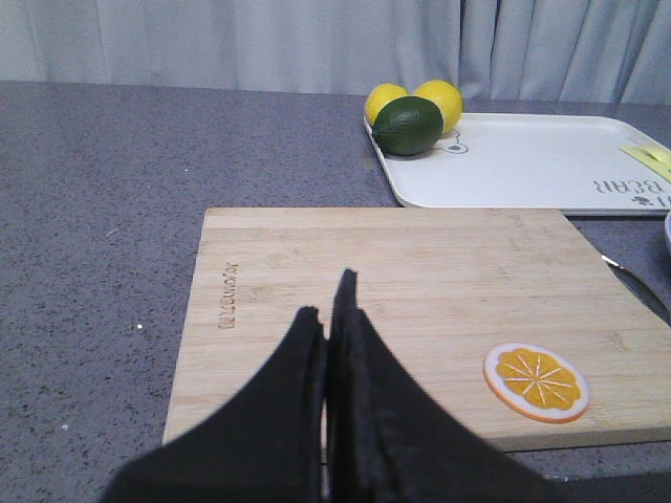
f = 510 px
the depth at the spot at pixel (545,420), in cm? 28.2 cm
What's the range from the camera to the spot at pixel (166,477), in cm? 5.6 cm
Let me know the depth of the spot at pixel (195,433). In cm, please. 6.8 cm
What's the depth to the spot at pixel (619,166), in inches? 24.6 in
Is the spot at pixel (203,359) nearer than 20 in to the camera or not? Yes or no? yes
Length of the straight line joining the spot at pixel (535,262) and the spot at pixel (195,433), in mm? 389 mm
